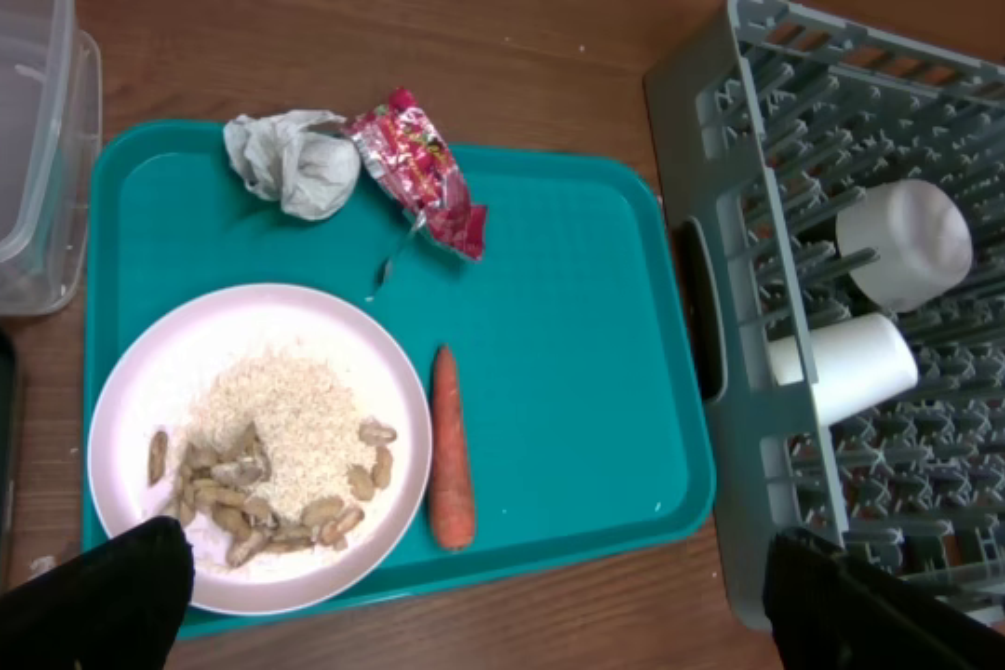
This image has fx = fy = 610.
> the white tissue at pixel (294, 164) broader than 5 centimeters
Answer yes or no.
yes
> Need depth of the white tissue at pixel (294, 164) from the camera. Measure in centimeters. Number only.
35.9
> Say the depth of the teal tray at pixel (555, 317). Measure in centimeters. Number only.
46.1
